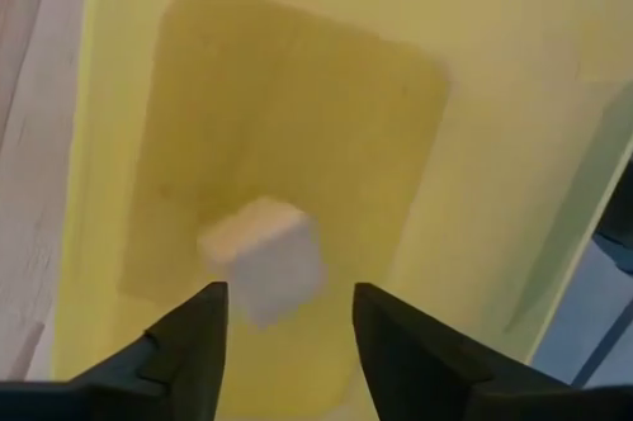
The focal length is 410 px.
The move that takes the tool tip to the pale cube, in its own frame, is 1 cm to the left, 0 cm up and 2 cm forward.
